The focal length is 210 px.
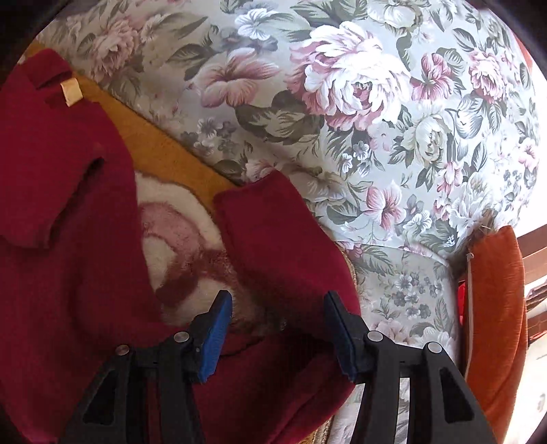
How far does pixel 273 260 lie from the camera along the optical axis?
159 millimetres

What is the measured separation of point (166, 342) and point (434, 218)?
0.974 feet

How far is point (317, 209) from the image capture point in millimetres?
219

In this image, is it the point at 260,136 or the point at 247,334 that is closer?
the point at 247,334

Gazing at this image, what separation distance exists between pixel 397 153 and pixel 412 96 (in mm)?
70

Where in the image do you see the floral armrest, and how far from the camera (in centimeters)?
[403, 283], 21.6 centimeters

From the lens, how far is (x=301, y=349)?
123mm

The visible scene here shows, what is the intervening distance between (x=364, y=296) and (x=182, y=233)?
0.19 meters

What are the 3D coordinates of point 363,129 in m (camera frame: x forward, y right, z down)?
(0.167, 0.084, -0.107)

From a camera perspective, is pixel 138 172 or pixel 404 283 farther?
pixel 404 283

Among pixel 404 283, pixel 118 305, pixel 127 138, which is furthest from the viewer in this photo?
pixel 404 283

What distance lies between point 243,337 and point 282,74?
210 millimetres

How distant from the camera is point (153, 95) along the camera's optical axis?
5.59 inches

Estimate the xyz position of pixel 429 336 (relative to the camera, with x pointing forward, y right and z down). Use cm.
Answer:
(18.1, 18.2, 11.0)

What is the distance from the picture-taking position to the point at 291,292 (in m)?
0.14

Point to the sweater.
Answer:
(51, 191)

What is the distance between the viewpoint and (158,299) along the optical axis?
0.12m

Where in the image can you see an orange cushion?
(496, 307)

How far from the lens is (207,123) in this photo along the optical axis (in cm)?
16.6

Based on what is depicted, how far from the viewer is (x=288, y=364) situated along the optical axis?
0.11 meters
